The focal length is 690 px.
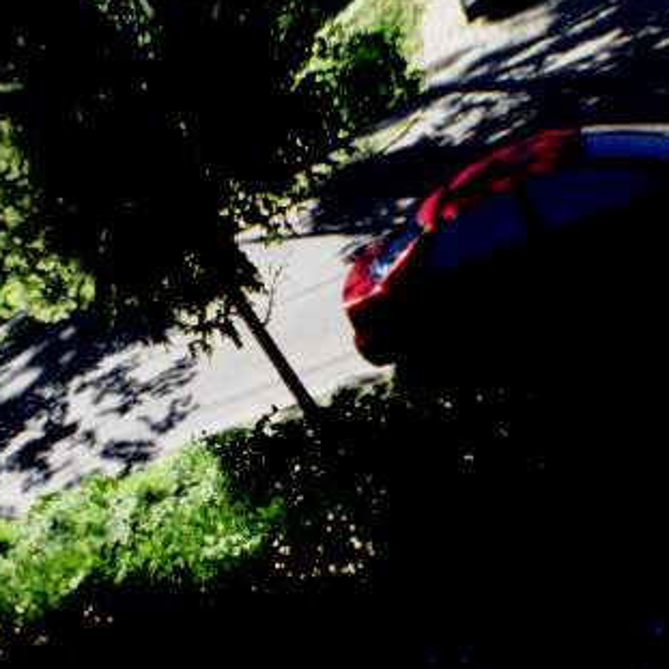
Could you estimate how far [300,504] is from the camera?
4468mm

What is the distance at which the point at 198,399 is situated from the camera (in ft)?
35.3

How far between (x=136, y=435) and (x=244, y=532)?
6.68 metres

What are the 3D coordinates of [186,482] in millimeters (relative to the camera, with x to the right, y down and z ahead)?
(-1239, 1247, 5432)

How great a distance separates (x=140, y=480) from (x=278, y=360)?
7.25ft

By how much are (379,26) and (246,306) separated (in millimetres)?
14549

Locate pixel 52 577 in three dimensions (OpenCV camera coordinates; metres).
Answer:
(-2.36, 2.04, 5.27)

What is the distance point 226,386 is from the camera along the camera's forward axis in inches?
420

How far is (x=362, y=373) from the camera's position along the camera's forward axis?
9.04 meters

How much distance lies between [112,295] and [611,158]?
4.75 m

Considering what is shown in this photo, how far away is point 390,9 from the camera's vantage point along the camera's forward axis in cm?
2878

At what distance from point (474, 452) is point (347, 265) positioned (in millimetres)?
8272

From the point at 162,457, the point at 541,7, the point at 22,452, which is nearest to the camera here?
the point at 162,457

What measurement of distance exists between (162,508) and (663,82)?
10.7 meters

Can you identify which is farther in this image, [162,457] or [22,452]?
[22,452]

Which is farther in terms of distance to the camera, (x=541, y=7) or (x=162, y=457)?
(x=541, y=7)

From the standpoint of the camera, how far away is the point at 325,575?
4.76 metres

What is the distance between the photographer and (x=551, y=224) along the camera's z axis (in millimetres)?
7149

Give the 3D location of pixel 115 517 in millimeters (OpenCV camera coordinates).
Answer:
(-1835, 1536, 5369)

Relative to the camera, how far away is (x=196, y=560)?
469 cm

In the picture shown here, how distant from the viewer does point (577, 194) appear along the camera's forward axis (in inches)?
278

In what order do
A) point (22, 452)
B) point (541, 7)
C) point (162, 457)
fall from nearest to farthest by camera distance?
1. point (162, 457)
2. point (22, 452)
3. point (541, 7)
